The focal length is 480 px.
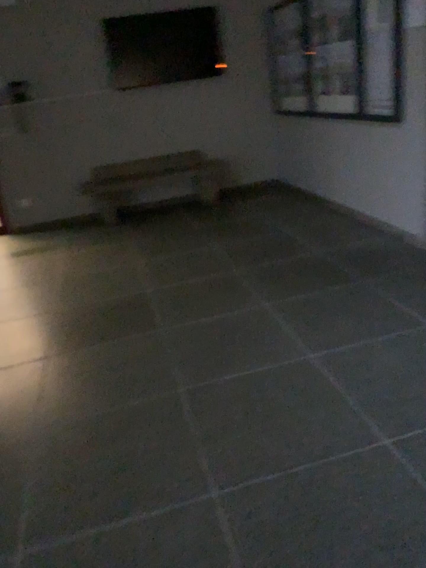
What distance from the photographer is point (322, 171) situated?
484 centimetres

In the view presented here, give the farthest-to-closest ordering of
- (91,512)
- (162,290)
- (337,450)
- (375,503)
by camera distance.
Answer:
(162,290), (337,450), (91,512), (375,503)

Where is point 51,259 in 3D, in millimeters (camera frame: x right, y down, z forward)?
(-1543, -174, 4566)

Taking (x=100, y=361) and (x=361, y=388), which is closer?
(x=361, y=388)

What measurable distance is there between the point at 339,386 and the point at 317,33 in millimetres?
3511

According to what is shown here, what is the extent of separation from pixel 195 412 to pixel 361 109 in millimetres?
2947

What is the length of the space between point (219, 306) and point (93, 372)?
3.07ft

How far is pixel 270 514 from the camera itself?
1603 millimetres

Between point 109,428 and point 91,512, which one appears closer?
point 91,512

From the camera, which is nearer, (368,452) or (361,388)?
(368,452)

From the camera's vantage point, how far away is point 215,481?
69.6 inches

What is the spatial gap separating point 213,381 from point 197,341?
0.42 meters

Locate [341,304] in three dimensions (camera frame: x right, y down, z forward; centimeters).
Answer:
(80, 16, 292)

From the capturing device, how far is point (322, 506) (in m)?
1.61

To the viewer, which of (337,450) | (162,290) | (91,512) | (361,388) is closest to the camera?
(91,512)

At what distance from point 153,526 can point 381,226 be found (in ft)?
10.3

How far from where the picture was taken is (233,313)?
9.87ft

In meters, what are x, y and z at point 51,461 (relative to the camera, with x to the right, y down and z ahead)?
(-0.68, 0.77, 2.00)

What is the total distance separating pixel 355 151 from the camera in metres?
4.15

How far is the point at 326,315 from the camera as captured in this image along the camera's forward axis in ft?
9.26

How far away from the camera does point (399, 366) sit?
2.26 meters

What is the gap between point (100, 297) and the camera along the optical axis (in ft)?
11.6

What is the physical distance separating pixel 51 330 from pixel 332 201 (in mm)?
3022
